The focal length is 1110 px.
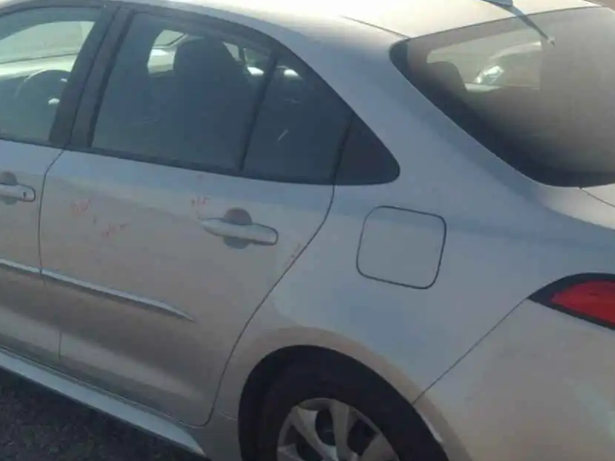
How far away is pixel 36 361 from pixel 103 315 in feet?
1.76

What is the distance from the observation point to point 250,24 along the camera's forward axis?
133 inches

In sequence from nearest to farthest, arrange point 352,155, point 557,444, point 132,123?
point 557,444 < point 352,155 < point 132,123

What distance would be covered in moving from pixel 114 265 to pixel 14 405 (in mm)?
1182

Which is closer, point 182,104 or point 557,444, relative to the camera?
point 557,444

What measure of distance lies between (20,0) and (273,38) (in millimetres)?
1358

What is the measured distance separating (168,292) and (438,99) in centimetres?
103

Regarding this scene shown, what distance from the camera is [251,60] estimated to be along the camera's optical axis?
11.1ft

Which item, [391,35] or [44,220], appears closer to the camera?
[391,35]

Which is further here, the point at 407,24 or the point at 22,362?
the point at 22,362

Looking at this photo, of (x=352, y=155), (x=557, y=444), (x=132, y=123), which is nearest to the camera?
(x=557, y=444)

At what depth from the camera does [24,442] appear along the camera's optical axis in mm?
4129

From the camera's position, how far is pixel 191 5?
3.59m

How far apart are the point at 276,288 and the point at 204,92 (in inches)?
30.4

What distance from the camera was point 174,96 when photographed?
3546 millimetres

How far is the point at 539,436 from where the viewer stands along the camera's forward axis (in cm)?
254

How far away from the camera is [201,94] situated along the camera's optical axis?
11.5 feet

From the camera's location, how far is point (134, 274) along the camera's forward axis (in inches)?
137

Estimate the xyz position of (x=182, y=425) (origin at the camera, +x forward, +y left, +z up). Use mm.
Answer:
(3497, 386, -610)

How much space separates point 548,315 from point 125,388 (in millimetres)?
1658

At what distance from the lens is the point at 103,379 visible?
3.74m

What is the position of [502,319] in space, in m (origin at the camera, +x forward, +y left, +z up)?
(2.57, -0.46, -0.21)

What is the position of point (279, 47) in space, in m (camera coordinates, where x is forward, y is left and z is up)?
(3.28, 0.08, 0.53)
